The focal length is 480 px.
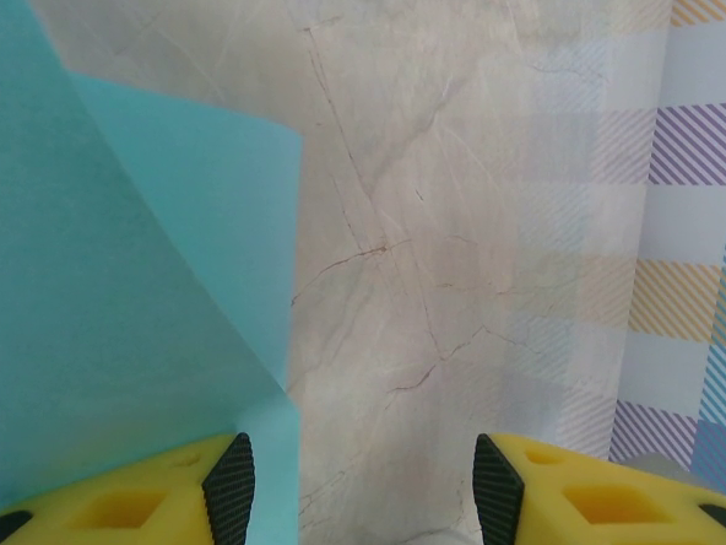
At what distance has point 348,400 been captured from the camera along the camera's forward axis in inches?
5.16

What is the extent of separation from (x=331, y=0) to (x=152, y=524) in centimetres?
10.6

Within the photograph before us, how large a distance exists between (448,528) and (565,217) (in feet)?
0.59

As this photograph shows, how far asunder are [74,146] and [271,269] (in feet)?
0.14

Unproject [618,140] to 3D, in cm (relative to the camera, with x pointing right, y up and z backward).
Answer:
(19.6, 10.1, -36.9)

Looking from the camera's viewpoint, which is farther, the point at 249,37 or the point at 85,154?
the point at 249,37

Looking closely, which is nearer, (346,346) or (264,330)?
(264,330)

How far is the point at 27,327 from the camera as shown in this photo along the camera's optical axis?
67mm

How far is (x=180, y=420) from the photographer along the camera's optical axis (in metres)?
0.09

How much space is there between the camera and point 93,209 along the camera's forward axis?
0.07m

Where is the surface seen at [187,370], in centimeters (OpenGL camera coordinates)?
(-3.3, -1.8, -8.9)

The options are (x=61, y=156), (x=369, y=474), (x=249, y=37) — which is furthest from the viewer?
(x=369, y=474)

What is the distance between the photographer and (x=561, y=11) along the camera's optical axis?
0.23 metres

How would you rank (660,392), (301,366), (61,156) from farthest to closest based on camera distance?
(660,392) → (301,366) → (61,156)

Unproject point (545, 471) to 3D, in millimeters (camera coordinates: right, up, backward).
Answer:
(27, -30, -72)

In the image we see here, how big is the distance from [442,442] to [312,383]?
0.283 ft

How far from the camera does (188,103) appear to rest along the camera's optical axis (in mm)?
82

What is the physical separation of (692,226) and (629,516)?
0.58 m

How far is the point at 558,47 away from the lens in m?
0.23

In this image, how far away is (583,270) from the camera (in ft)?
1.07

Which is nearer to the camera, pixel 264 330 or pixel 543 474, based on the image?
pixel 543 474

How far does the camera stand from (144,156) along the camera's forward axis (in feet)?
0.25
